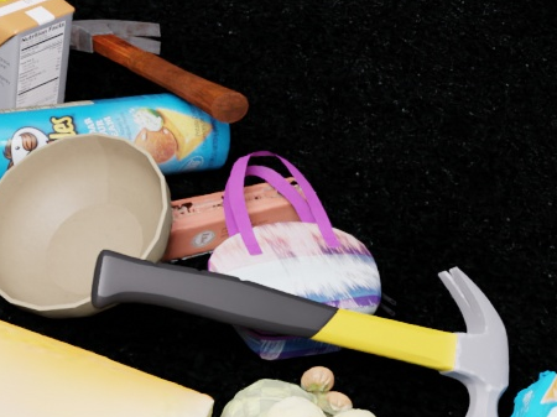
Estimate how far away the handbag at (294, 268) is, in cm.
89.9
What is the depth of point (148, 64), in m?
0.972
